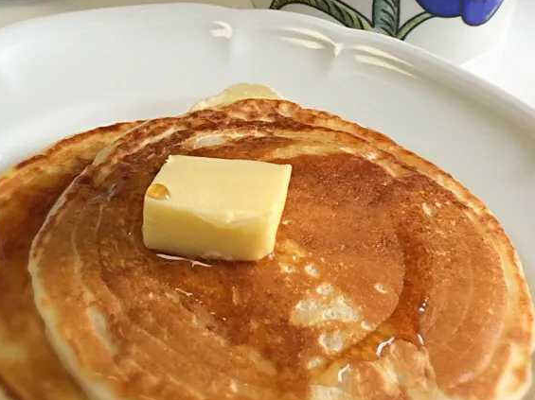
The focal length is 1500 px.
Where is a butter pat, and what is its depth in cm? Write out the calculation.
Pixel: (216, 207)
Endpoints: (144, 215), (284, 200)
Size in the image = sqrt((284 - 144)**2 + (215 - 200)**2) = 141 px
Real size ~ 3.3 cm
Depth = focal length * real size / size in the image = 1500 * 3.3 / 141 = 35.1 cm
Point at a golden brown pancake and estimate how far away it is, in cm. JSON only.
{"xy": [21, 328], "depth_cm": 34.4}
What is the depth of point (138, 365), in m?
0.329
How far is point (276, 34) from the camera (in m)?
0.425
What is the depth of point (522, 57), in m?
0.459
